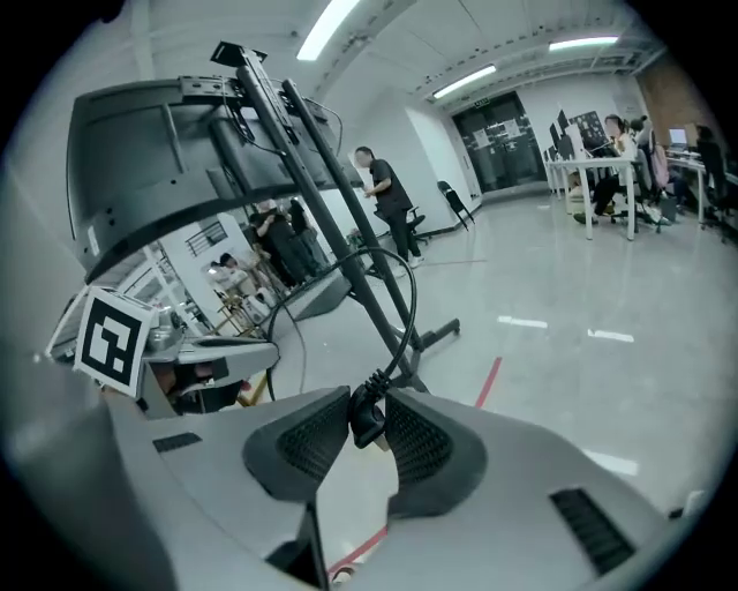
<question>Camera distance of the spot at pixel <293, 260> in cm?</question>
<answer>263 cm</answer>
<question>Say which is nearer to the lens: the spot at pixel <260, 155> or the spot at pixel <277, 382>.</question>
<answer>the spot at pixel <260, 155></answer>
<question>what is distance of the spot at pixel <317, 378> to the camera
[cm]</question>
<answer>123 cm</answer>
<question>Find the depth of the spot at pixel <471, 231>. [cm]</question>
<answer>252 cm</answer>
